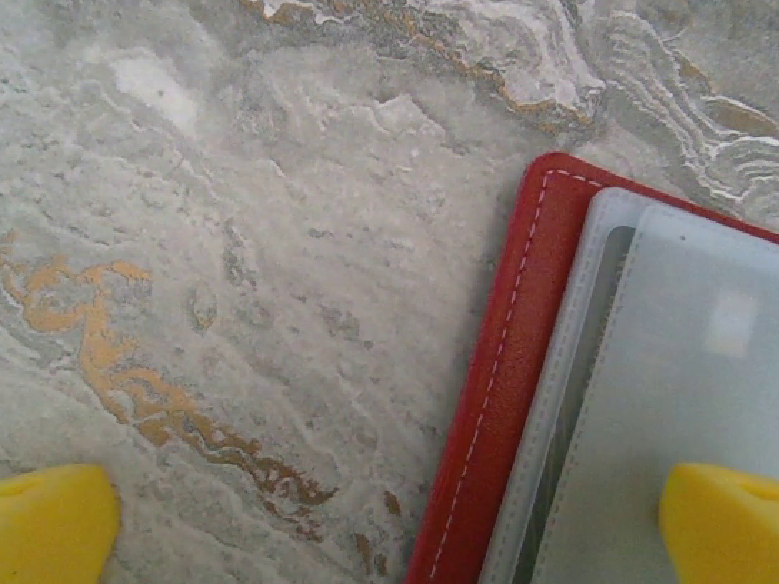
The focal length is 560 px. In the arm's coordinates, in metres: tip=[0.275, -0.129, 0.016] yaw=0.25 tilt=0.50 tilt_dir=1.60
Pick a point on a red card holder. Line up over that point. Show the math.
Red card holder: pixel (559, 187)
Where the gripper would land: (378, 485)
Error right in the picture: about 0.032 m
Error up in the picture: about 0.053 m
Picture right, in the arm's axes = (cos(yaw), sin(yaw)) = (cos(0.25), sin(0.25)) = (0.969, 0.247)
Picture up, in the arm's axes = (-sin(yaw), cos(yaw)) = (-0.247, 0.969)
Move = error right * picture right + error up * picture up = 0.032 * (0.969, 0.247) + 0.053 * (-0.247, 0.969) = (0.018, 0.059) m
Target = tip + move = (0.275, -0.129) + (0.018, 0.059) = (0.293, -0.070) m
Length of the move = sqrt(0.018^2 + 0.059^2) = 0.062 m
Lined up before moving (within 0.02 m)? 0.062 >= 0.02, so no
